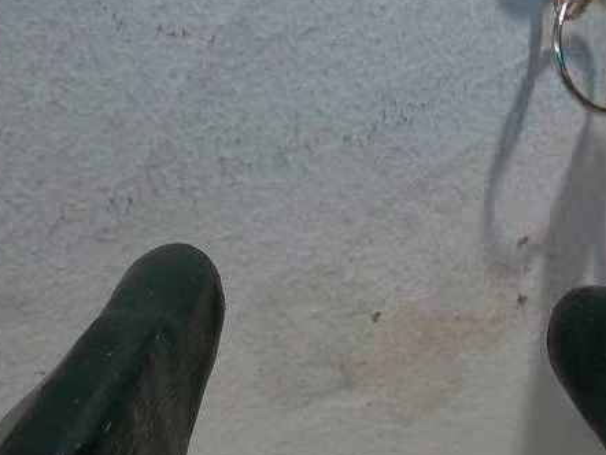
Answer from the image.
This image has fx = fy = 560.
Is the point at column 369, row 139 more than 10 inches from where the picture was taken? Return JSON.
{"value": false}
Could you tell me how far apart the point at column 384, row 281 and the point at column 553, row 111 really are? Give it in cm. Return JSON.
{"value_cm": 8.5}
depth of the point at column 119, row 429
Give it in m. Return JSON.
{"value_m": 0.062}
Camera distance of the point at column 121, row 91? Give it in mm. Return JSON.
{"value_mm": 155}
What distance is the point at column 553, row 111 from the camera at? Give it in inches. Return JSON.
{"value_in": 7.7}
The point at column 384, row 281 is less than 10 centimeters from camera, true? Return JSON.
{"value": false}
